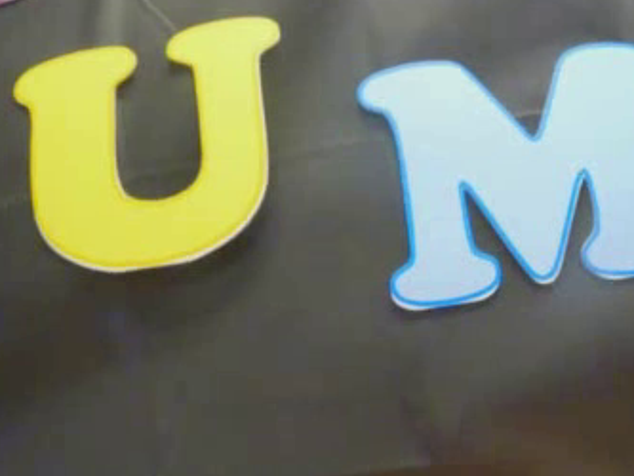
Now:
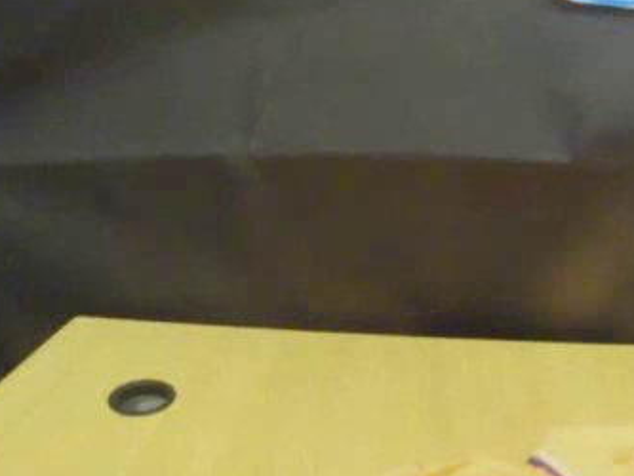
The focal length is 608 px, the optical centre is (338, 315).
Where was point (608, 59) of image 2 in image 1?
[452, 359]
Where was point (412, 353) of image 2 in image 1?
out of view
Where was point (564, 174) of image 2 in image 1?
[426, 461]
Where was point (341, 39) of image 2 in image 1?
[216, 377]
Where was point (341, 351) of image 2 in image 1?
out of view
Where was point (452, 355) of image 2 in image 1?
out of view
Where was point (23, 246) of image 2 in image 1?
out of view
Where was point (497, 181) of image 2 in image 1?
out of view
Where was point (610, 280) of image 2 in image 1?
out of view
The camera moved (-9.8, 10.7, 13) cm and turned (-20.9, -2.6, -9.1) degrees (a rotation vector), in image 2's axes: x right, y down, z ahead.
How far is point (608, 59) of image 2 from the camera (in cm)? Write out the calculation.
Same point in image 1: (452, 359)
Lens distortion: too large to triangulate
Estimated depth ~ 47.4 cm
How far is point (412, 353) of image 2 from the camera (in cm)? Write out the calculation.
Same point in image 1: out of view, so can't triangulate
Estimated depth ~ 56.0 cm
